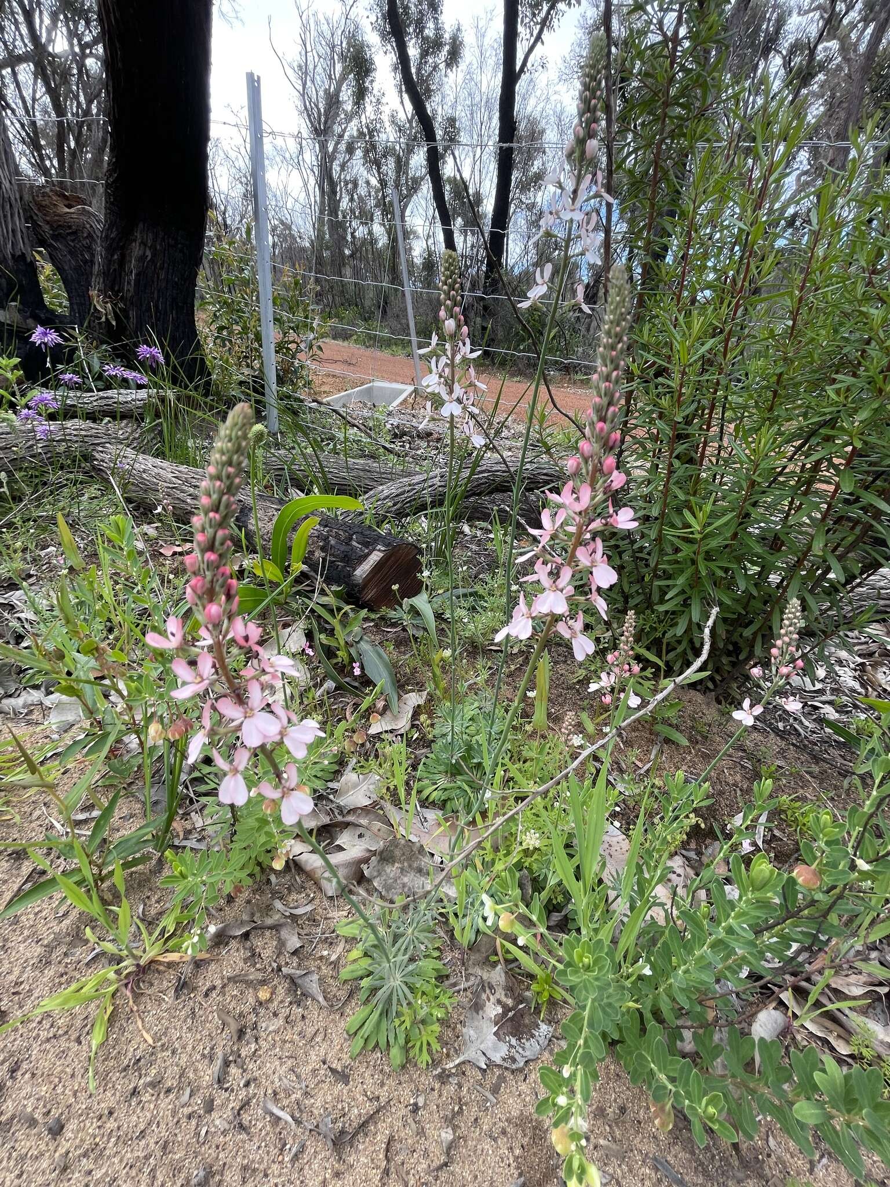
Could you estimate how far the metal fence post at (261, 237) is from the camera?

237 cm.

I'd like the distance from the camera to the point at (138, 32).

226 cm.

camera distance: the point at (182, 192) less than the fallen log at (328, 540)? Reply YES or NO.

NO.

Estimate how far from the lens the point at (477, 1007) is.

99 cm.

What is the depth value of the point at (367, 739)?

131 cm.

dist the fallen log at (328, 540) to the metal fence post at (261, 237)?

144 cm.

